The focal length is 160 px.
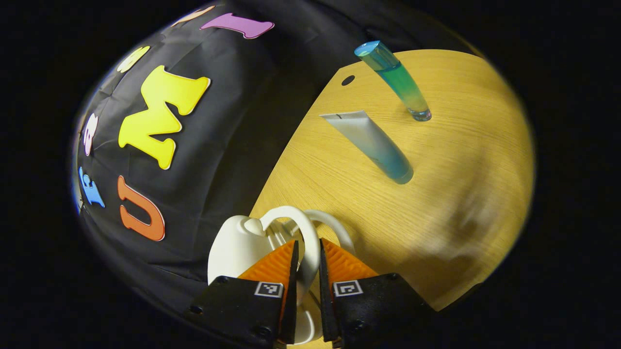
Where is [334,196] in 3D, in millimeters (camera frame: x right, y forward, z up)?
(41, 260, -36)

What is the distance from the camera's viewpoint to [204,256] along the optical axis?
0.51m

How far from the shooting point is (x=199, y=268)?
19.73 inches

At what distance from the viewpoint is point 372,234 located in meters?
0.18

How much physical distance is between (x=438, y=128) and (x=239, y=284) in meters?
0.27

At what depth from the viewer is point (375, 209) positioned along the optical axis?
192 millimetres

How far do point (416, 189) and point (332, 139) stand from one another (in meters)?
0.22

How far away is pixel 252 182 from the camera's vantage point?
0.53 m

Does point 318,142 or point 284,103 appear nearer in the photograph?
point 318,142

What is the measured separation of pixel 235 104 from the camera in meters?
0.40

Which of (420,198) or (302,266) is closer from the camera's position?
(302,266)

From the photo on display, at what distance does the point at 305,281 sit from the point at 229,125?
49.5 cm

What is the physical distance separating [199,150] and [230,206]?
25.8cm

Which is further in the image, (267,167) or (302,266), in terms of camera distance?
(267,167)

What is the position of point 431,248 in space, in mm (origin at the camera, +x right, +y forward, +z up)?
(130, 111, -86)

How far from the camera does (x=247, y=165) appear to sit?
498mm

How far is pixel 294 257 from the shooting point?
0.328 feet
